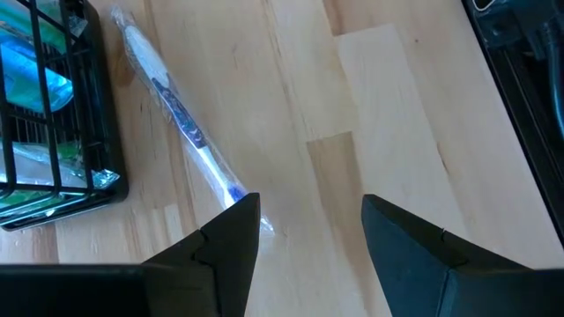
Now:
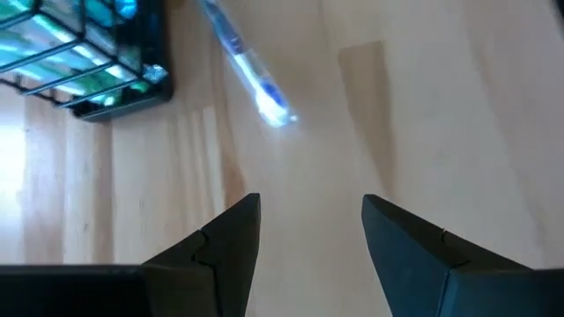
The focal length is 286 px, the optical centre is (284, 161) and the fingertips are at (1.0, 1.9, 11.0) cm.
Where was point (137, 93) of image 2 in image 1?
[86, 200]
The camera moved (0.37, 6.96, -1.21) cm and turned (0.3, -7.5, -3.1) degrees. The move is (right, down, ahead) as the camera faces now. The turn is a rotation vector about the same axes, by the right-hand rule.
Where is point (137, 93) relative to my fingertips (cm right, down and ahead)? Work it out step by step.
In image 1: (86, 200)
Lens distortion: small
With the camera's turn undone = (86, 200) rotated by (-0.3, 7.5, 3.1) degrees = (135, 190)
Parallax in y = 190 - 93 = 97 px
Pixels from centre = 190 - 161 = 29 px
Depth = (focal length * move down - pixels from centre * move ahead) / parallax = (286 * 6.96 - 29 * (-1.21)) / 97 = (1990.56 - (-35.09)) / 97 = 2025.65 / 97 = 20.9 cm
Right of the camera = (x - centre x) * depth / focal length = (137 - 284) * 20.9 / 286 = -10.7 cm
Down from the camera = (y - centre y) * depth / focal length = (93 - 161) * 20.9 / 286 = -5.0 cm
Offset = (right, down, depth) - fingertips = (-10.7, -5.0, 20.9) - (1.0, 1.9, 11.0) = (-11.7, -6.9, 9.9) cm
If I closed now, would that point be between the fingertips? no
